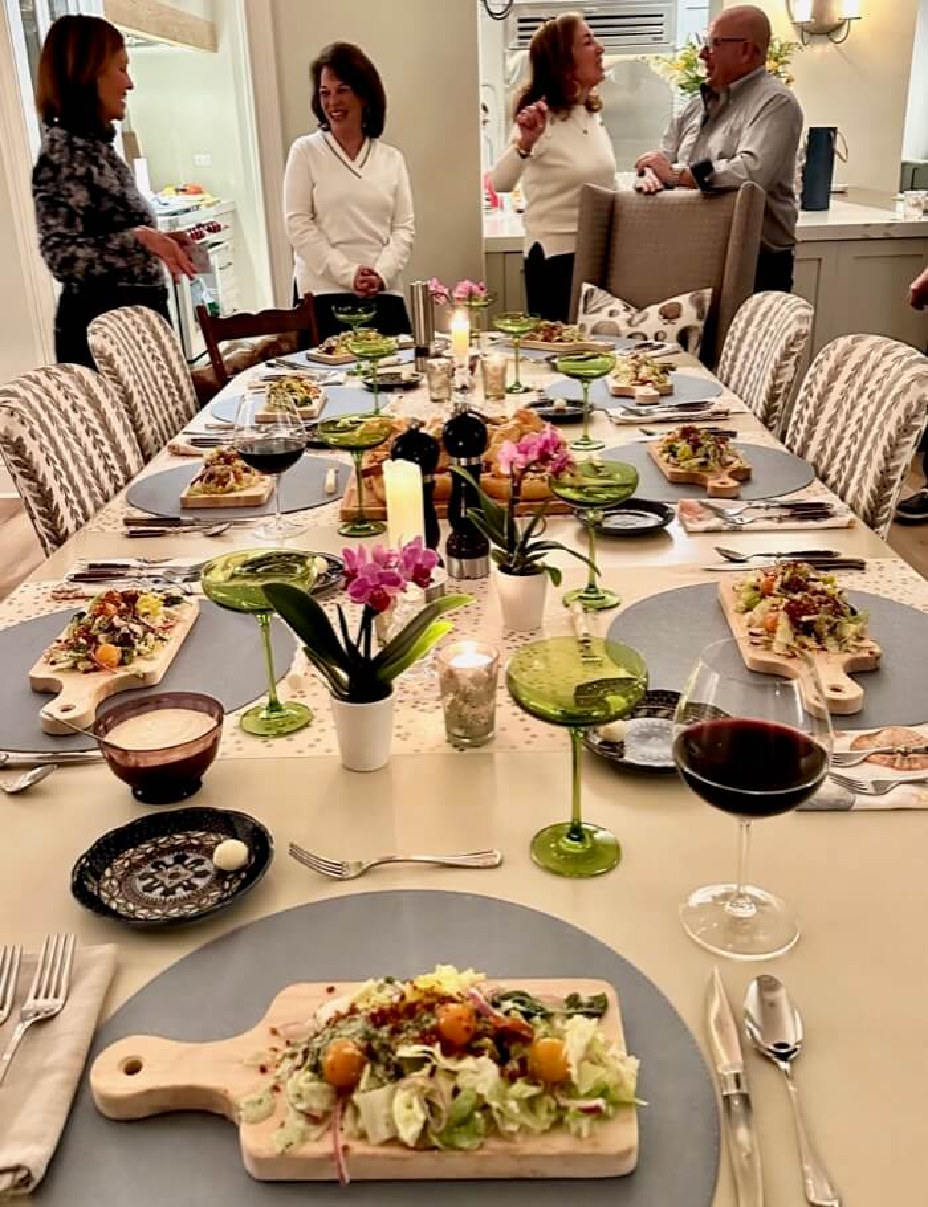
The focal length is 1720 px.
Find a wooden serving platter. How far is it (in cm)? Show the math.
Position in the image: (233, 1079)
Edge pixels: (90, 1071), (635, 1142)
Size in the image = √((635 - 90)² + (1142 - 1071)²) = 550 px
Real size ≈ 34.2 cm
Depth = focal length × real size / size in the image = 1720 × 34.2 / 550 = 107.0 cm
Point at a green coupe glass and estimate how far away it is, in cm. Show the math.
Position in the image: (578, 708)
Edge pixels: (576, 639), (576, 875)
Size in the image = 875 - 639 = 236 px
Real size ≈ 18.1 cm
Depth = focal length × real size / size in the image = 1720 × 18.1 / 236 = 131.9 cm
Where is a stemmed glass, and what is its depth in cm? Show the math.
Position in the image: (748, 783)
Edge pixels: (737, 643), (740, 958)
Size in the image = √((740 - 737)² + (958 - 643)²) = 315 px
Real size ≈ 22.3 cm
Depth = focal length × real size / size in the image = 1720 × 22.3 / 315 = 121.8 cm
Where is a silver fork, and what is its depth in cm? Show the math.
Position in the image: (389, 859)
Edge pixels: (290, 856), (500, 859)
Size in the image = √((500 - 290)² + (859 - 856)²) = 210 px
Real size ≈ 15.9 cm
Depth = focal length × real size / size in the image = 1720 × 15.9 / 210 = 130.2 cm
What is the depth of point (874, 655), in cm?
154.6
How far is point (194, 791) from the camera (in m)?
1.421
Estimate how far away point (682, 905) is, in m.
1.258
